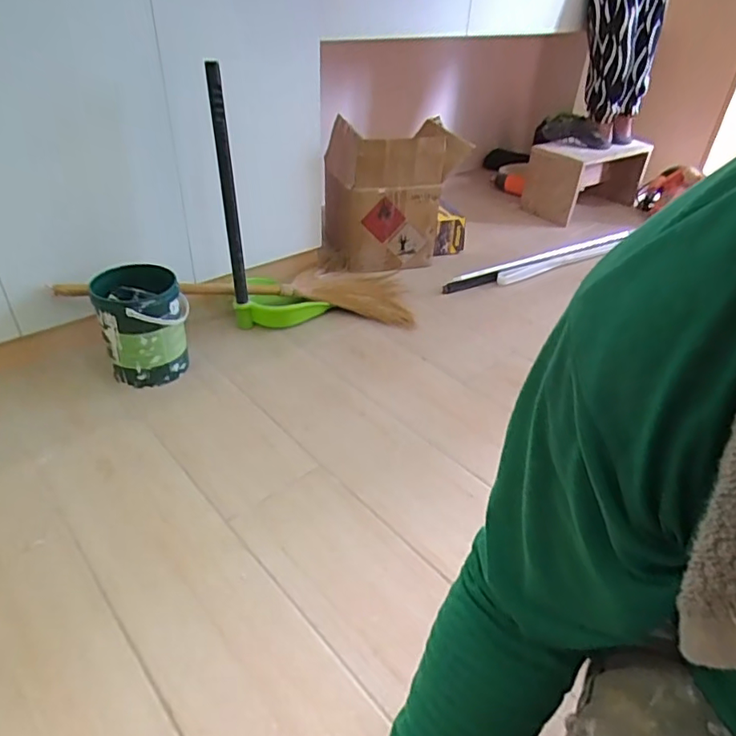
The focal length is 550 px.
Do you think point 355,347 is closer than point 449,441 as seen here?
No

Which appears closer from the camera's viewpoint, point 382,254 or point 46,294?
point 46,294

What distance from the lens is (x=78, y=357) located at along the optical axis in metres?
1.138

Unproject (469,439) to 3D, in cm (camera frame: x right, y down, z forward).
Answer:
(19.9, 14.1, 107.6)

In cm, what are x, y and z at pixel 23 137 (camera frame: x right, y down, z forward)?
(-76.6, -51.3, 122.2)

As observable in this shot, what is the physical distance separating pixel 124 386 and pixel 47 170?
1.892 feet

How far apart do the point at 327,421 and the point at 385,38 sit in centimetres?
83.1

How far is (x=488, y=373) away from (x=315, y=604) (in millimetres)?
653

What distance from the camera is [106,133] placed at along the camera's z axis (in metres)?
1.175

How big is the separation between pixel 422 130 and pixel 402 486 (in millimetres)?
1168

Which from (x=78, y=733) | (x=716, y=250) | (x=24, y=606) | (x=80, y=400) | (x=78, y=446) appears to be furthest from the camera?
(x=80, y=400)

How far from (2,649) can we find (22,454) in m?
0.367

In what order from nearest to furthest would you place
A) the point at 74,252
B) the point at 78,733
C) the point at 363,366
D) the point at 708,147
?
1. the point at 78,733
2. the point at 363,366
3. the point at 74,252
4. the point at 708,147

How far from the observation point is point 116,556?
837mm

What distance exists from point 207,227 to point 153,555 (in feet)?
2.935

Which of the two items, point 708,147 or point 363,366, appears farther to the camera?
point 708,147

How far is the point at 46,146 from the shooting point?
1.228 m

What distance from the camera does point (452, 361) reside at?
1276 millimetres

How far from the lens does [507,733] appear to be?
0.376 metres

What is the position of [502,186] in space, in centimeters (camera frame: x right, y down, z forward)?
(54.1, -73.1, 221.2)

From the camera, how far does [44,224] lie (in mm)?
1404

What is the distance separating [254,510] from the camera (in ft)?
3.012

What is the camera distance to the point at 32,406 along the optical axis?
3.507 ft
